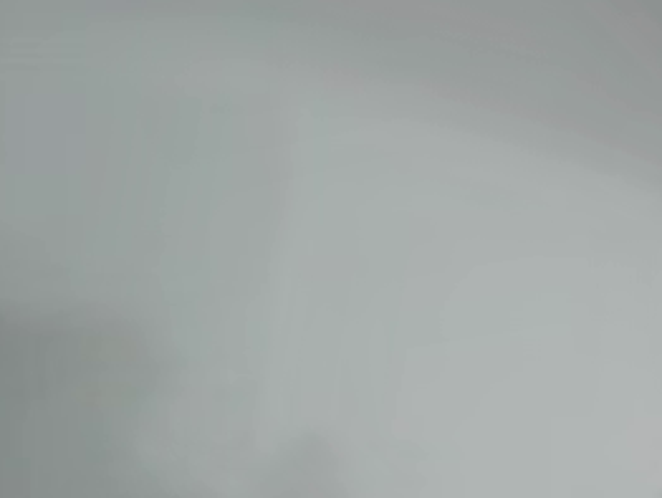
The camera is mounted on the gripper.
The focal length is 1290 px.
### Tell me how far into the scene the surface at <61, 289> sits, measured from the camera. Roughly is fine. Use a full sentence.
The surface at <61, 289> is at a depth of 47 centimeters.

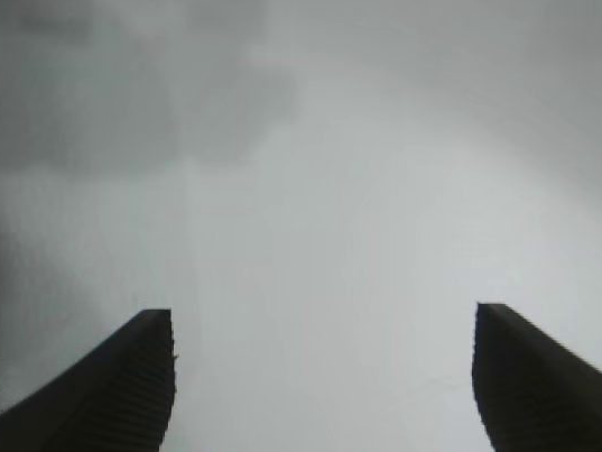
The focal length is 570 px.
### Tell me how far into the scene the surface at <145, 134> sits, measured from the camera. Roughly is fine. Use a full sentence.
The surface at <145, 134> is at a depth of 31 centimeters.

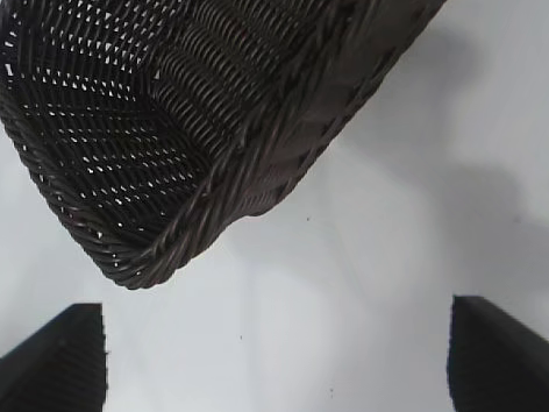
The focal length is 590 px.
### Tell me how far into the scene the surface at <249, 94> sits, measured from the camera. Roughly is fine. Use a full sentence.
The surface at <249, 94> is at a depth of 33 centimeters.

